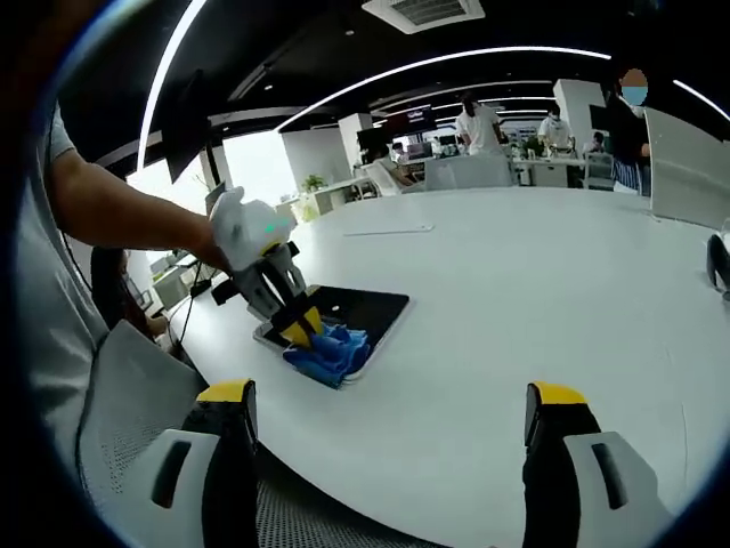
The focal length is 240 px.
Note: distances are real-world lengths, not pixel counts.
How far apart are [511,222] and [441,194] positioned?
1.936 feet

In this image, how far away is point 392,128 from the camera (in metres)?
2.880

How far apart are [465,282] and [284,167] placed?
15.520 feet

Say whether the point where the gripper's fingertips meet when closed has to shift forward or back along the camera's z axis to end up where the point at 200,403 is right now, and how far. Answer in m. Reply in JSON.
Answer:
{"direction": "back", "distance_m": 0.057}

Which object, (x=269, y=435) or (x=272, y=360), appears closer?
(x=269, y=435)

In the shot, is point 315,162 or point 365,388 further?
point 315,162

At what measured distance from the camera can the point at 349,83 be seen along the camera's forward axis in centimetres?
311.9

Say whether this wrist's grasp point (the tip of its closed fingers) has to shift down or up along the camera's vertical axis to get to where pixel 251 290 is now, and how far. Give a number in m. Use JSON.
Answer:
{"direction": "up", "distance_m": 0.042}

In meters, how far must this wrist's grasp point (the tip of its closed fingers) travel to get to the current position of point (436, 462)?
0.089

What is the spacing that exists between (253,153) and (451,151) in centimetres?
338.2

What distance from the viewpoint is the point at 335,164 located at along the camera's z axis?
5018mm

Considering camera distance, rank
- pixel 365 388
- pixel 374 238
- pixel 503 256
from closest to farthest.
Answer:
pixel 365 388 → pixel 503 256 → pixel 374 238

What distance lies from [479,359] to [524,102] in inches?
241.15

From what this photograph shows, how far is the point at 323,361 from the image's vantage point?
0.249m

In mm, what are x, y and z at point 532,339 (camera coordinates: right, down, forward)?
(171, 66, 215)

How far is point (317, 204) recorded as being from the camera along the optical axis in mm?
3532

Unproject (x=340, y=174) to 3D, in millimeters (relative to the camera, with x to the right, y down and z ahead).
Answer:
(-794, -2403, 5125)

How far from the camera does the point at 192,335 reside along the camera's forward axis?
16.03 inches

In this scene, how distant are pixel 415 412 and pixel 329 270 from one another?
38.7 centimetres

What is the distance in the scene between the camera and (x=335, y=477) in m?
0.137

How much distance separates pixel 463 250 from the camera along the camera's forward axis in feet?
1.488

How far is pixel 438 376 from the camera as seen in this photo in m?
0.214

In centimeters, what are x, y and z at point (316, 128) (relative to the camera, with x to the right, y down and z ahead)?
(-129.3, -331.9, 445.7)

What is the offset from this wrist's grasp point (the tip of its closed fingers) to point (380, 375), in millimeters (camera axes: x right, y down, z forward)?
(-6, 43, 105)

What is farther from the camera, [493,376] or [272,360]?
[272,360]

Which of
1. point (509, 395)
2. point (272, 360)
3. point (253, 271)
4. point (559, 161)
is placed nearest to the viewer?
point (509, 395)

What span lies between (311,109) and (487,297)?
4783 millimetres
